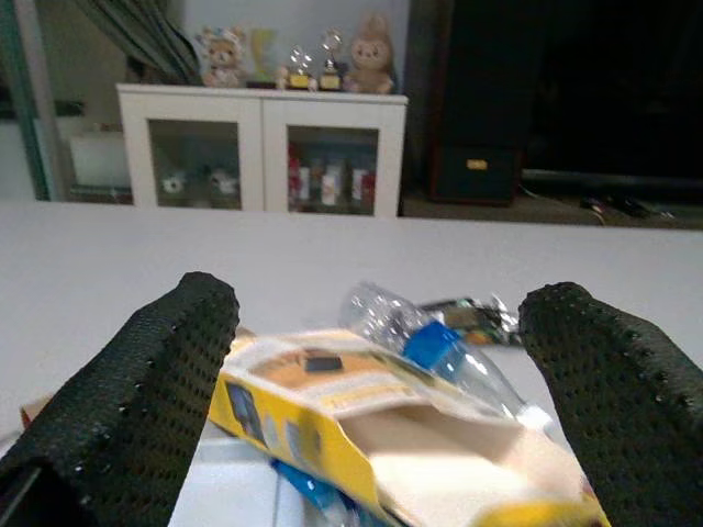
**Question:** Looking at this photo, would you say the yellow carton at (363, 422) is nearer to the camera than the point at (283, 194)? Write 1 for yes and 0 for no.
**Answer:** 1

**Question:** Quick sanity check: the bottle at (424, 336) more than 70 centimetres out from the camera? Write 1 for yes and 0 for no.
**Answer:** 0

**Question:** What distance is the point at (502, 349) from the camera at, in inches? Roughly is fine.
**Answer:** 14

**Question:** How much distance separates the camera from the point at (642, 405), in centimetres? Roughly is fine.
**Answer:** 7

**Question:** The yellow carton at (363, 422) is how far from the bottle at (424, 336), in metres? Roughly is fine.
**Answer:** 0.13

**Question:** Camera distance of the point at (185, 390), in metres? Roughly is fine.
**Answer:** 0.07

